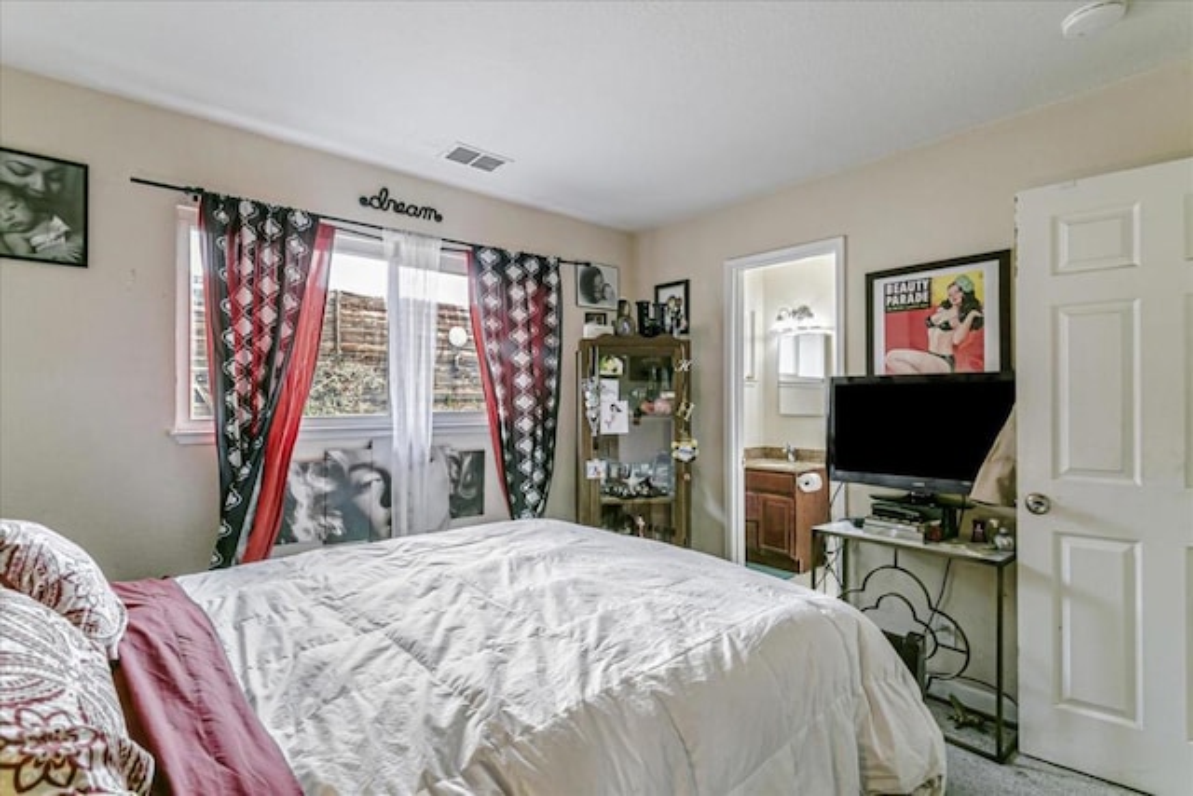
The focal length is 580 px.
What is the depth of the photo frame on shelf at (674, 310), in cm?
384.4
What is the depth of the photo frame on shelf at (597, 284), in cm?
387.9
